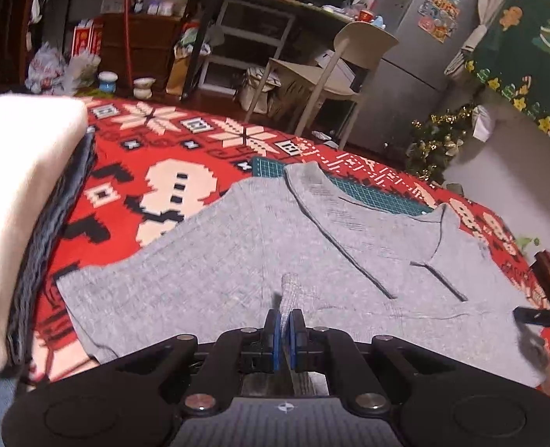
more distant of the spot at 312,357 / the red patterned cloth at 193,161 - the red patterned cloth at 193,161
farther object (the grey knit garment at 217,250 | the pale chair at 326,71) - the pale chair
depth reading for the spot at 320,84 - 97 cm
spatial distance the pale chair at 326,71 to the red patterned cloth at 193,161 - 86 cm
